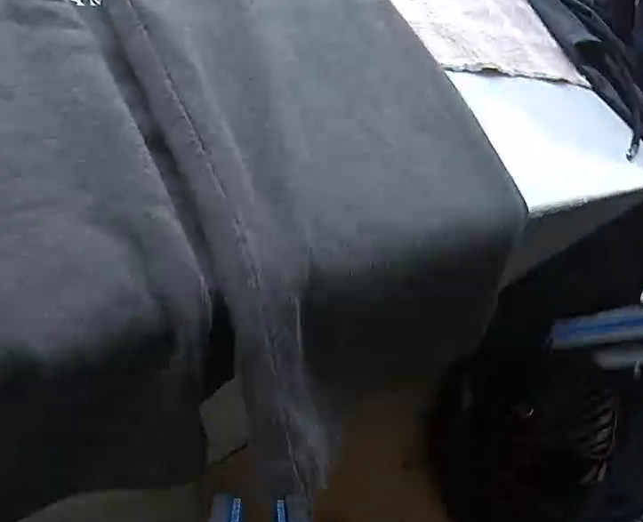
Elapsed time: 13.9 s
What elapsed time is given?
The elapsed time given is 13.9 s.
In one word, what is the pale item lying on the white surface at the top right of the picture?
Cloth
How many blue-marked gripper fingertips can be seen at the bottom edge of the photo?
There are two blue-marked fingertips at the bottom edge.
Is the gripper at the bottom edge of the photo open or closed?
The gripper is open, with a gap between its two fingers.
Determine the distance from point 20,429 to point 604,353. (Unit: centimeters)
18.5cm.
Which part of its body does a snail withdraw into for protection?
Its shell
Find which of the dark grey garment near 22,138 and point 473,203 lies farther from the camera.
Point 473,203.
